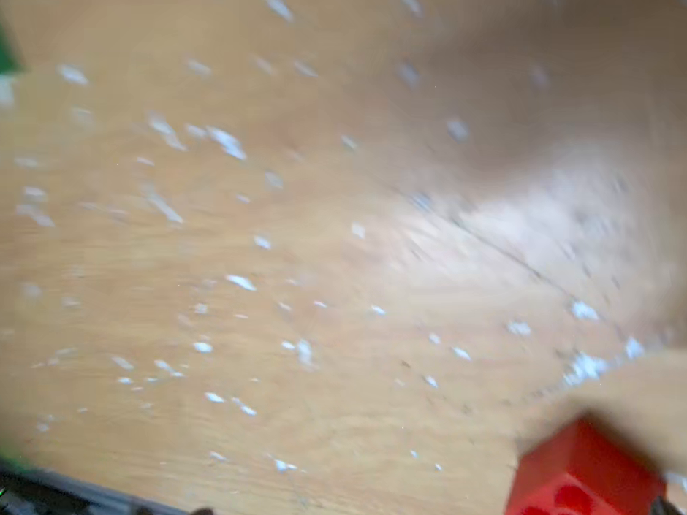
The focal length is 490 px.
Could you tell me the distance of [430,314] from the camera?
14.1cm

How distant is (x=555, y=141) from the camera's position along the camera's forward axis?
99mm

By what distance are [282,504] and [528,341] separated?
172mm

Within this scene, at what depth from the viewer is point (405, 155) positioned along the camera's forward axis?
12.0 centimetres

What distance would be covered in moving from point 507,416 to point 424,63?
0.323 ft

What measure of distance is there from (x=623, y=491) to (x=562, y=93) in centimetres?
9.5

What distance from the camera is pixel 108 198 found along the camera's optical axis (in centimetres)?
19.7

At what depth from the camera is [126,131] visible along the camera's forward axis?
17.2 centimetres

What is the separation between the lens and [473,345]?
0.451 feet

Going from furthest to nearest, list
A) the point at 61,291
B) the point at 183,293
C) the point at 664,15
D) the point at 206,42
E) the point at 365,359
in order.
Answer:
1. the point at 61,291
2. the point at 183,293
3. the point at 365,359
4. the point at 206,42
5. the point at 664,15

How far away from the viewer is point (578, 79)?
0.091 meters

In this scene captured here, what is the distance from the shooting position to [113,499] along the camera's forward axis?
1.247 feet

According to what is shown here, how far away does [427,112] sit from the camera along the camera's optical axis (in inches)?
4.40

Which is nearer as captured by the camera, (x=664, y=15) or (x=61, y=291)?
(x=664, y=15)

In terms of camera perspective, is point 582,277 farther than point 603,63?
Yes

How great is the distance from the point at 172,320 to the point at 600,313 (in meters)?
0.168

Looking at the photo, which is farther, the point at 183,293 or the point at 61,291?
the point at 61,291

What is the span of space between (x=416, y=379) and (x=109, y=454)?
257 millimetres

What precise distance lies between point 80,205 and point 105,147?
0.038 meters

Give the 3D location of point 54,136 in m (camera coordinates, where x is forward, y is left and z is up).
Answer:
(0.195, 0.101, 0.041)

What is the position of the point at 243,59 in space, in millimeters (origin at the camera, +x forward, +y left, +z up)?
(133, 25, 48)

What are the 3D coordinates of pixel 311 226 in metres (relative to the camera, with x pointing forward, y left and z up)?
(0.148, 0.008, 0.009)

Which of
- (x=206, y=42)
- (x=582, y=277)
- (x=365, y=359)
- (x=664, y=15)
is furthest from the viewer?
(x=365, y=359)
